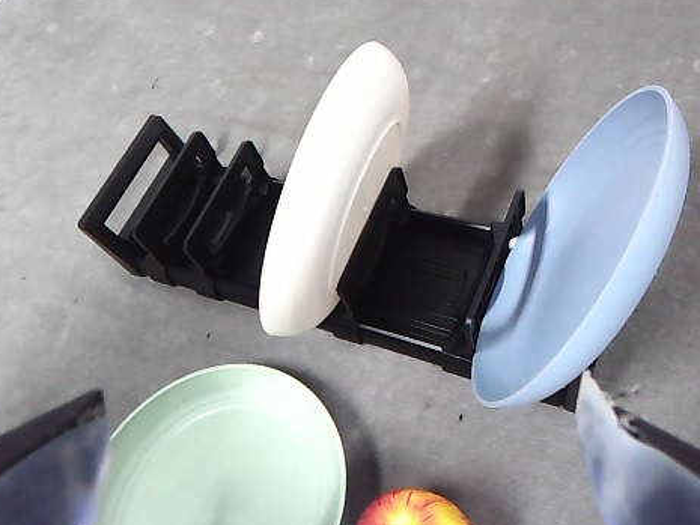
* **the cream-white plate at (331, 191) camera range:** 14 inches
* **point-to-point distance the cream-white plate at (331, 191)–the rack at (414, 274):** 7 inches
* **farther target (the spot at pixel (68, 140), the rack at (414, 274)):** The spot at pixel (68, 140)
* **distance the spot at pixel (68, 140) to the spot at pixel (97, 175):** 3 inches
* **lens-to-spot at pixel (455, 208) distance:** 21 inches
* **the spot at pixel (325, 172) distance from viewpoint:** 14 inches
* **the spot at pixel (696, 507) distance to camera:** 4 inches
